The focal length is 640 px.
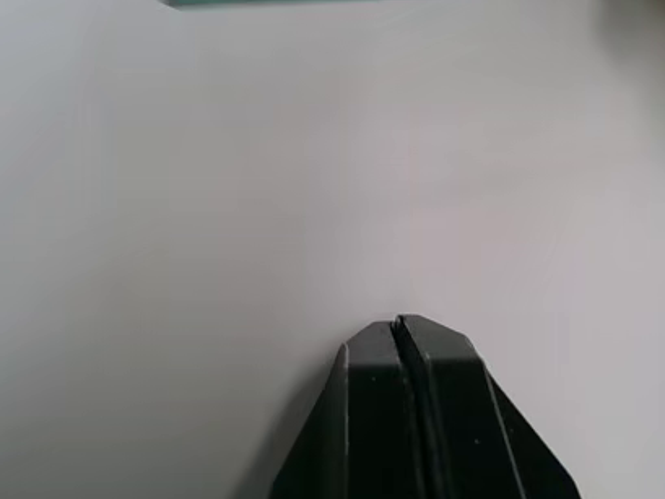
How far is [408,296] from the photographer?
0.10m

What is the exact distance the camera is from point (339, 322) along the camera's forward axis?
0.10m

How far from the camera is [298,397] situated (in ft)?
0.30

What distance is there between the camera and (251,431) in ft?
0.29

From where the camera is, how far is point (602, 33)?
155mm

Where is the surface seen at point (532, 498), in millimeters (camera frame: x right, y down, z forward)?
(19, 24, 60)

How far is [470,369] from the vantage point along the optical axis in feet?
0.24

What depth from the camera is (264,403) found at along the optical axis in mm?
91

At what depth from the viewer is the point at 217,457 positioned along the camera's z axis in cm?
8.6

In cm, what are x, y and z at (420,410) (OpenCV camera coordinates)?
(0.9, 1.7, 6.7)

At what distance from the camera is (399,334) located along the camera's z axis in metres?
0.09
